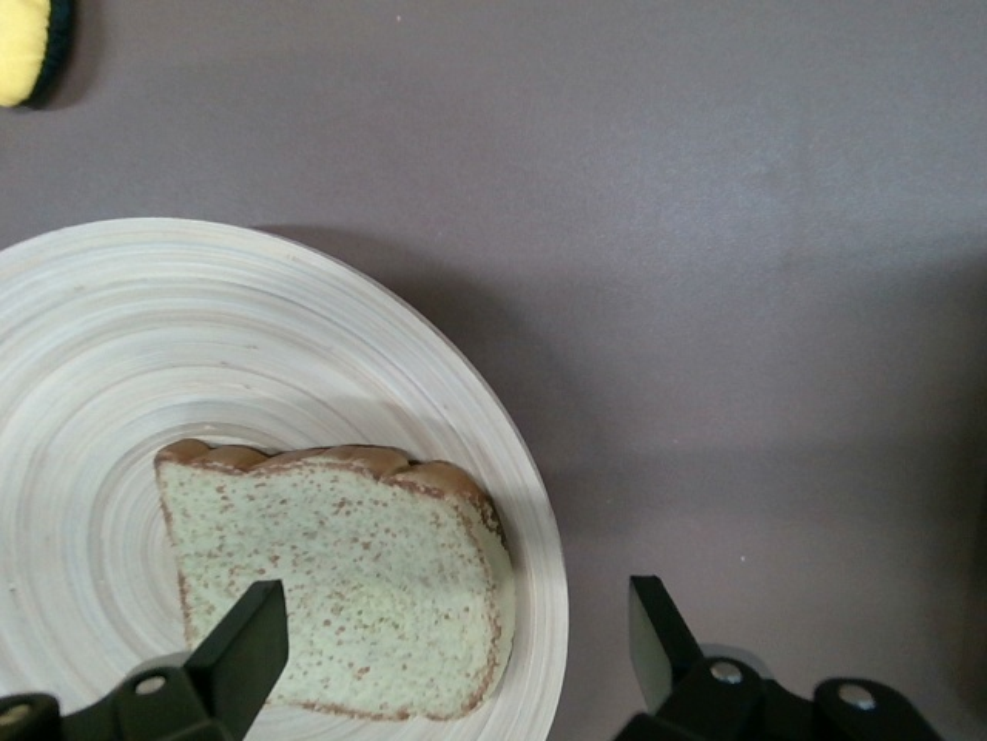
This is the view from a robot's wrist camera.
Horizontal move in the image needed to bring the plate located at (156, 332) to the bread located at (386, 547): right.
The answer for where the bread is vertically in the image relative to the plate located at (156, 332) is down.
